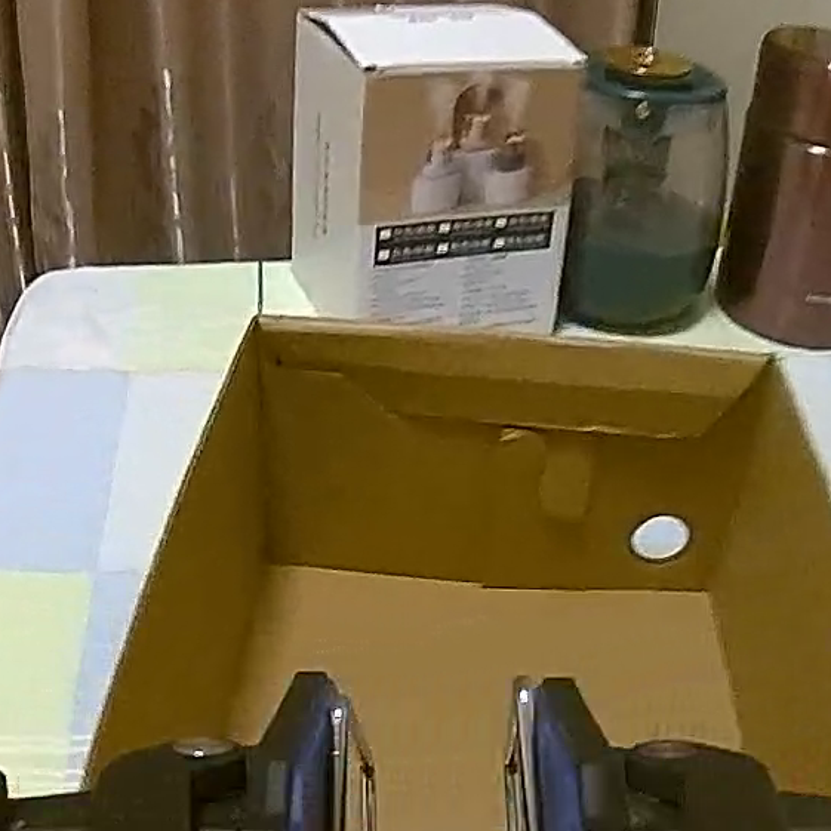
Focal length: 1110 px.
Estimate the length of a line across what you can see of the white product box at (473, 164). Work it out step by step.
Real span: about 16.5 cm
Endpoints: (294, 154), (572, 171)
Apparent span = sqrt((572 - 294)^2 + (171 - 154)^2) = 279 px
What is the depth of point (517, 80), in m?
0.574
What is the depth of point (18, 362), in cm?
62.3
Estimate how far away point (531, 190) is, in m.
0.616
